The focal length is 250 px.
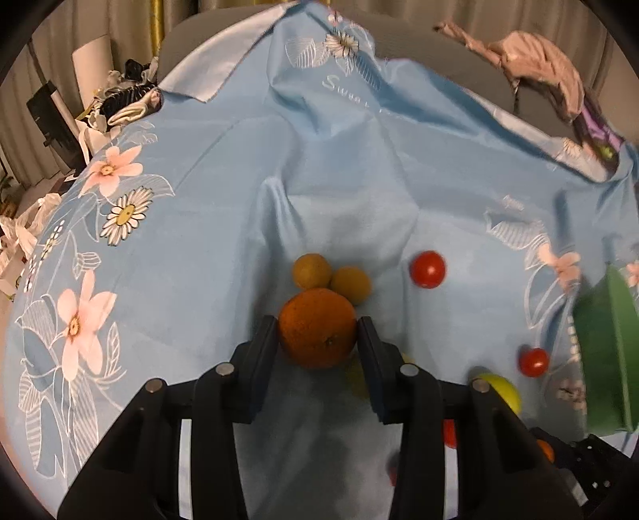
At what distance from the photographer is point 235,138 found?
0.830ft

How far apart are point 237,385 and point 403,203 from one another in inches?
6.45

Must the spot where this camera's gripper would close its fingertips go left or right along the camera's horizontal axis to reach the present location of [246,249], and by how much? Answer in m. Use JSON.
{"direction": "left", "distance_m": 0.046}

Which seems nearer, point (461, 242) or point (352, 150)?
point (461, 242)

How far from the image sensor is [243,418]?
0.064 metres

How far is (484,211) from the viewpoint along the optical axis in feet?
0.718

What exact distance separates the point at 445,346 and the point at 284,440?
12.4 cm

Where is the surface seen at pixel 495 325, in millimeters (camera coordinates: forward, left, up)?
(162, -146, -53)

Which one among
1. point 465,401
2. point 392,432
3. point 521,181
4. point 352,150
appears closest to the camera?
point 465,401

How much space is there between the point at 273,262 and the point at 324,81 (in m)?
0.343

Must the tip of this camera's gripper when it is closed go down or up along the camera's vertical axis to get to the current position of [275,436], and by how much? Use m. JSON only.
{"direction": "down", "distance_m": 0.063}

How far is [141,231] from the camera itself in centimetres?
17.2

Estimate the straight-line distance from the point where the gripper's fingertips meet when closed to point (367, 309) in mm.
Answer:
45

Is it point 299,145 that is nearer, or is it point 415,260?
point 415,260

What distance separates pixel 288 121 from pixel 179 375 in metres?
0.301

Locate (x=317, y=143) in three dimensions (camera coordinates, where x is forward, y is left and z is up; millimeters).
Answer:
(251, 3, 132)

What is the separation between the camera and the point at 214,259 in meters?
0.168

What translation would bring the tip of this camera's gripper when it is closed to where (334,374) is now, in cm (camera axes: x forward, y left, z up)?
(0.5, -0.8, -3.3)

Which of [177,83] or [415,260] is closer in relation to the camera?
[415,260]

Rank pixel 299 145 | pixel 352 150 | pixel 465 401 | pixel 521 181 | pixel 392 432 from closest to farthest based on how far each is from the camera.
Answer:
pixel 465 401
pixel 392 432
pixel 352 150
pixel 299 145
pixel 521 181

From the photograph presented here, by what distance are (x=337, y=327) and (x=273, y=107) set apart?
12.80 inches

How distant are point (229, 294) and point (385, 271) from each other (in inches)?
4.42

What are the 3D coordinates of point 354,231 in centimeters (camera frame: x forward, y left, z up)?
(17.4, -2.4, 2.2)

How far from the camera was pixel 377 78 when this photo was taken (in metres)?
0.308

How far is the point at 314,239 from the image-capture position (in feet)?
0.564

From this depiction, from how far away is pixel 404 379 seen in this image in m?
0.072

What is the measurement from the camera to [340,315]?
0.111 meters
